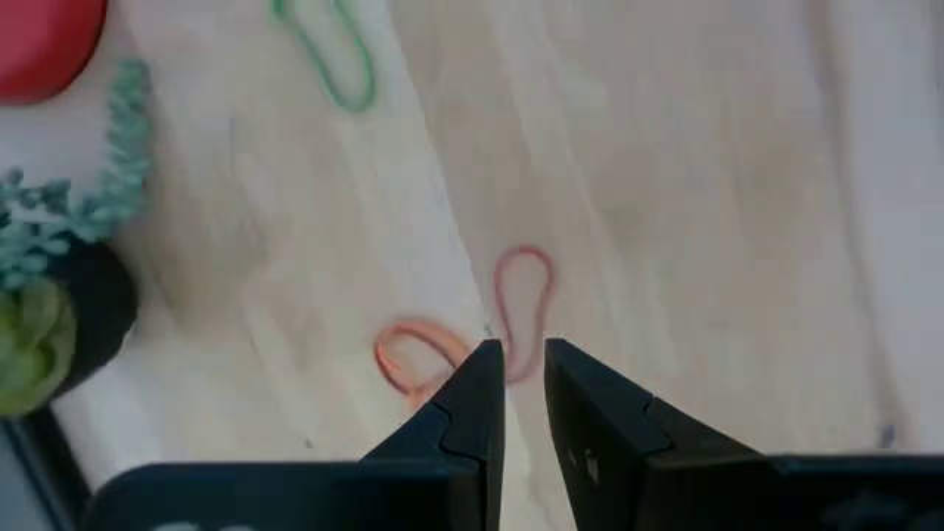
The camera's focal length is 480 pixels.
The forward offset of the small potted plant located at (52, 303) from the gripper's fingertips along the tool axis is 11 cm.
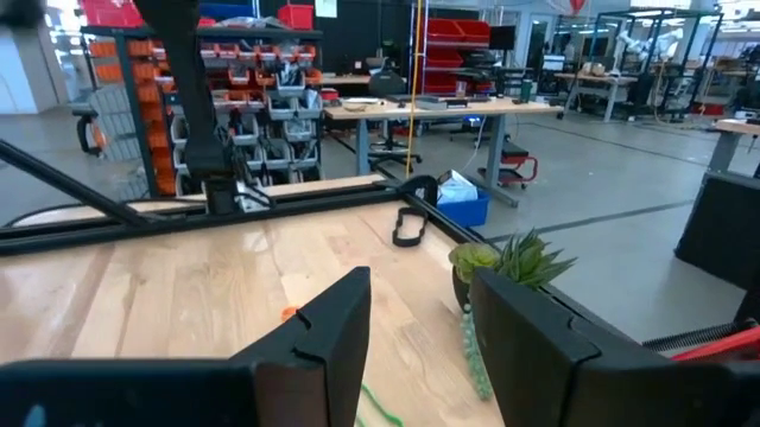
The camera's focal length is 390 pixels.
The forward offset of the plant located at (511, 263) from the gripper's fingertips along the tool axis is 28 cm.
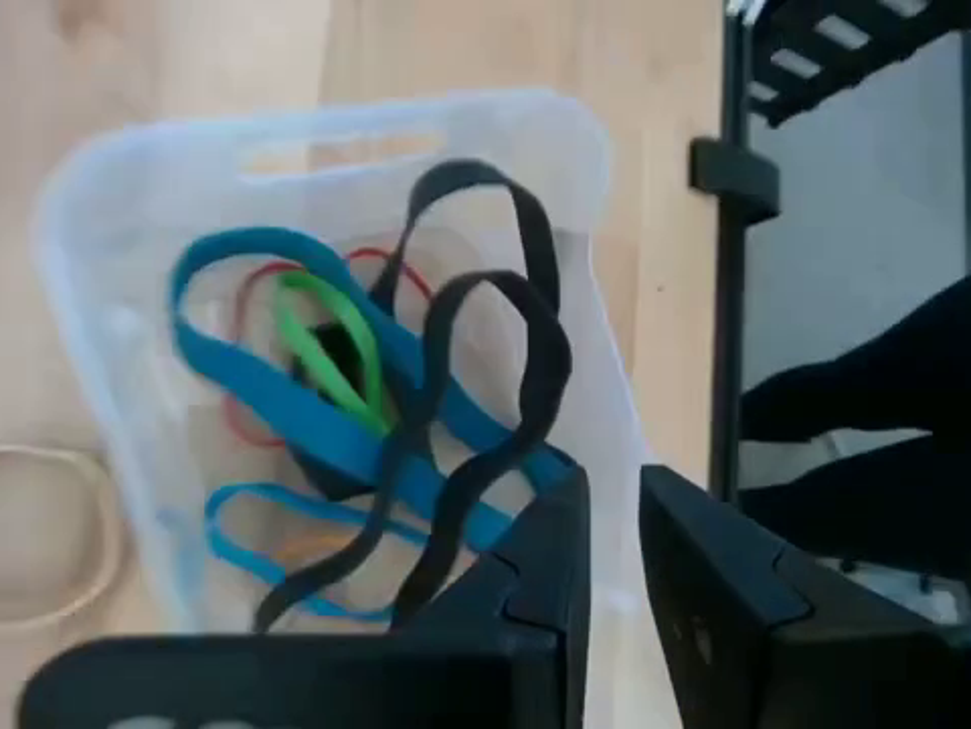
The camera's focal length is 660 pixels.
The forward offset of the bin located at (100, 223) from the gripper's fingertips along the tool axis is 10 cm.
